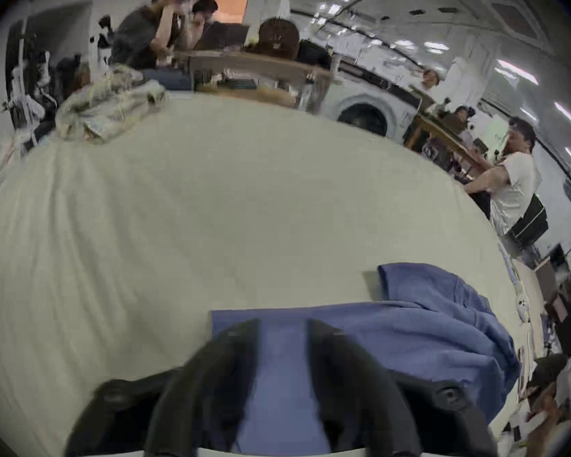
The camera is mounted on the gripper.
| pixel (142, 109) camera range | 13.5 inches |
| pixel (417, 135) ↔ pixel (109, 282) distance | 62.6 inches |
| estimated depth of pixel (109, 282) | 5.4 inches |
| distance pixel (138, 341) to pixel (142, 109) | 20.3 inches |
| range to pixel (196, 270) | 6.9 inches |
| camera range to pixel (254, 206) | 9.9 inches |
| pixel (417, 135) observed depth | 41.4 inches |
| depth of pixel (138, 341) | 4.6 inches |
